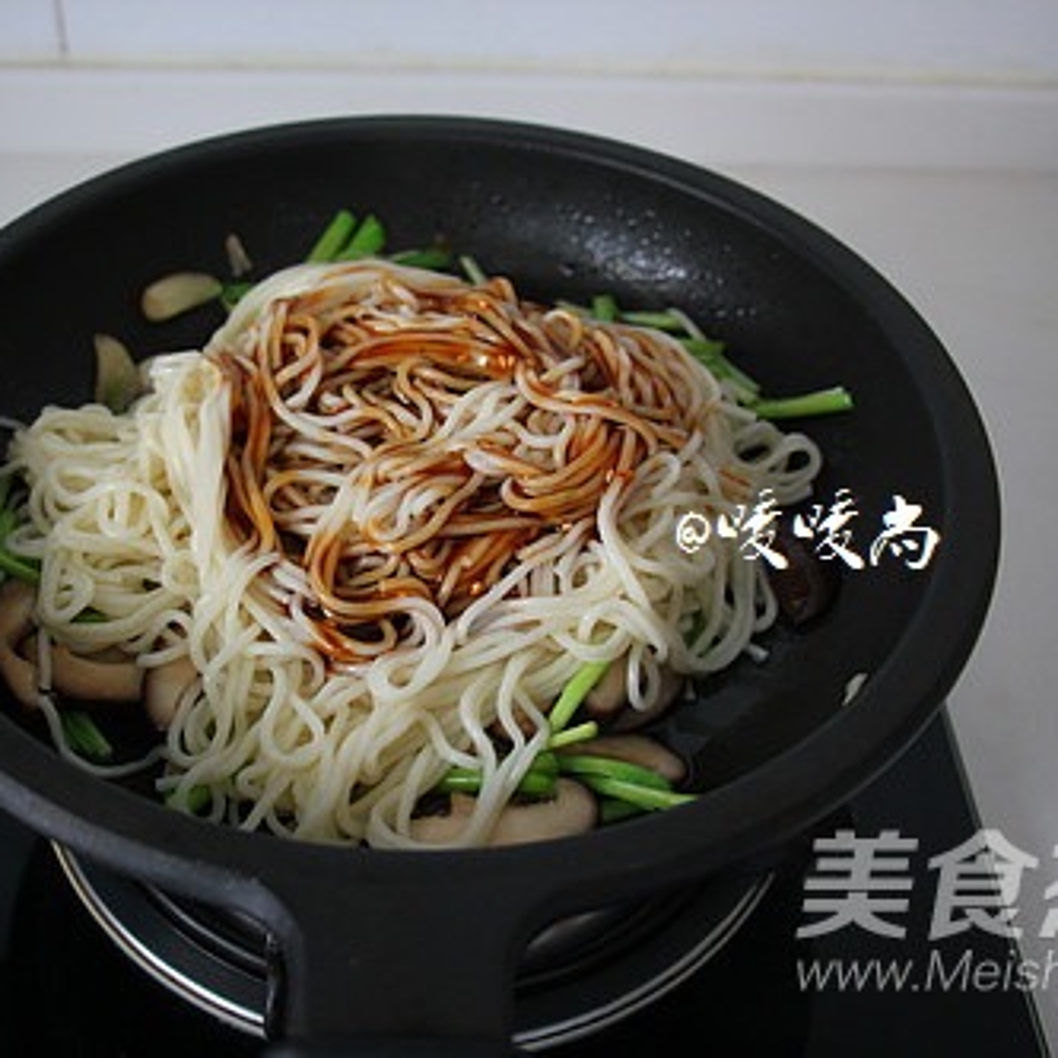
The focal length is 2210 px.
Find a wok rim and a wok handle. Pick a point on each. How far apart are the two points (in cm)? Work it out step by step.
Wok rim: pixel (281, 859), depth ~ 48.2 cm
Wok handle: pixel (398, 964), depth ~ 46.7 cm
Gap in the image plane ~ 3.3 cm
Depth gap = 48.2 - 46.7 = 1.5 cm
Total distance = sqrt(gap in the image plane**2 + depth gap**2) = sqrt(3.3**2 + 1.5**2) = 3.6 cm
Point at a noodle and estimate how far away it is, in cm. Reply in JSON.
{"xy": [395, 535], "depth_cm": 60.6}
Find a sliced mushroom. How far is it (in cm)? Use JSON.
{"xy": [516, 818], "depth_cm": 57.2}
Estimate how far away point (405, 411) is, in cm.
64.2
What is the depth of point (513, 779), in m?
0.58
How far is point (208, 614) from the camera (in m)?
0.60
